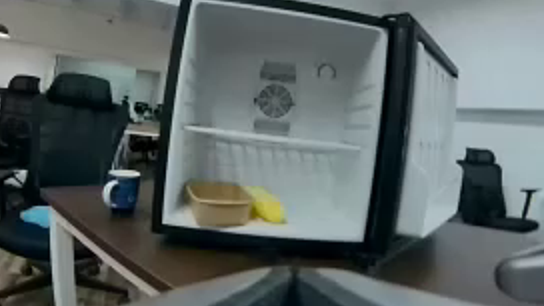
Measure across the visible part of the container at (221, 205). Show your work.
Physical size ≈ 12.1 cm
Edges: (187, 204), (253, 204)
Apparent size = 253 − 187 = 66 px
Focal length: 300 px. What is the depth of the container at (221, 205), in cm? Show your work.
Distance = focal length × physical size ÷ apparent size = 300 × 12.1 ÷ 66 = 55.0 cm
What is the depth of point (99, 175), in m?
1.418
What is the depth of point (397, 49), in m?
0.547
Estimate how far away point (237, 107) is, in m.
0.746
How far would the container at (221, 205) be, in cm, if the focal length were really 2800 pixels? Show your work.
Distance = focal length × physical size ÷ apparent size = 2800 × 12.1 ÷ 66 = 513.3 cm
